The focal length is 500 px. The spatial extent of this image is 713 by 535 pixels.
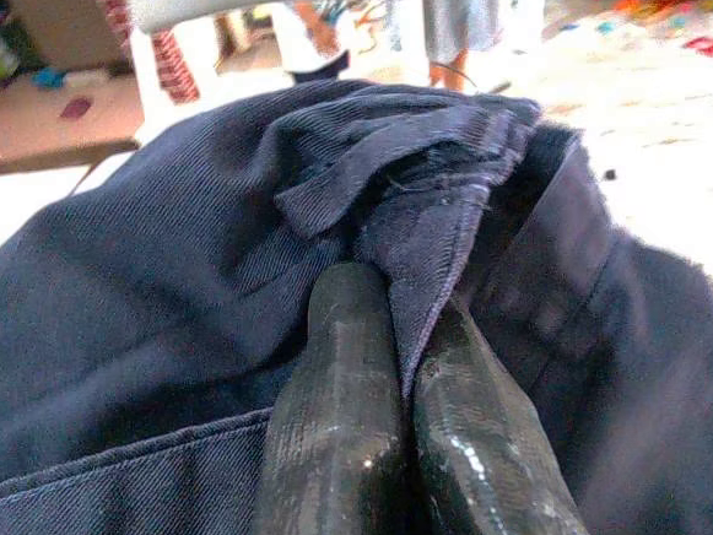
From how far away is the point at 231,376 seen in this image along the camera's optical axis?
9.9cm

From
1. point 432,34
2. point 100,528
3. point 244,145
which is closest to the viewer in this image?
point 100,528

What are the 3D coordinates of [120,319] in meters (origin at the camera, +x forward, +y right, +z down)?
(0.093, -0.044, 0.010)

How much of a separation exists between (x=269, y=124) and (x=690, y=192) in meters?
1.204

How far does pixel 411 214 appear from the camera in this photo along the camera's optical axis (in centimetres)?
8.0

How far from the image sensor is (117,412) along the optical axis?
3.62 inches

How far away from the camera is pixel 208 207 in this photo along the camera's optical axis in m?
0.093

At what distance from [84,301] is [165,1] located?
0.808 meters

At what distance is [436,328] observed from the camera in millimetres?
64

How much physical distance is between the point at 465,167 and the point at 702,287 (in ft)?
0.260

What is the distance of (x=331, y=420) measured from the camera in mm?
54

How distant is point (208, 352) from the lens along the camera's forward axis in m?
0.098

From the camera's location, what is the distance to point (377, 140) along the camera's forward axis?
0.277 ft

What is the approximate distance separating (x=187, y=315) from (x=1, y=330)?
0.034 metres

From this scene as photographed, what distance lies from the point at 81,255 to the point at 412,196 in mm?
62

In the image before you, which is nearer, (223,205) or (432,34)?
(223,205)

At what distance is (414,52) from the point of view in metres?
0.676

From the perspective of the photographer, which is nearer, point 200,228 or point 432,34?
point 200,228

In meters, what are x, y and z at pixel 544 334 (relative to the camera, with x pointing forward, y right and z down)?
(0.112, 0.042, 0.015)

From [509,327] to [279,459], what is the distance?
73 mm

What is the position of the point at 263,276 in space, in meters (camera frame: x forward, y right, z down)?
(0.099, -0.018, 0.002)

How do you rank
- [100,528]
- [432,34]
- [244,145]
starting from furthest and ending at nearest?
[432,34] > [244,145] > [100,528]

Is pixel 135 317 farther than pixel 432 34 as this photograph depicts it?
No
